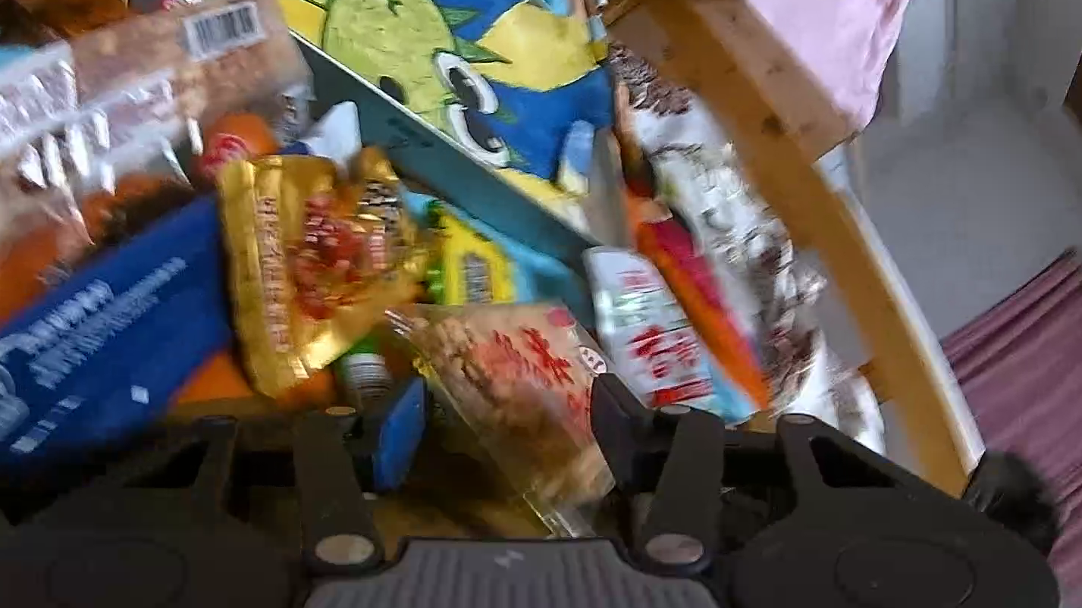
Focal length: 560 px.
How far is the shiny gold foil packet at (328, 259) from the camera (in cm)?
16.1
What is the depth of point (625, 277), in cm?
27.3
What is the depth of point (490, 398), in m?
0.14
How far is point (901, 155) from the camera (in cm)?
226.1
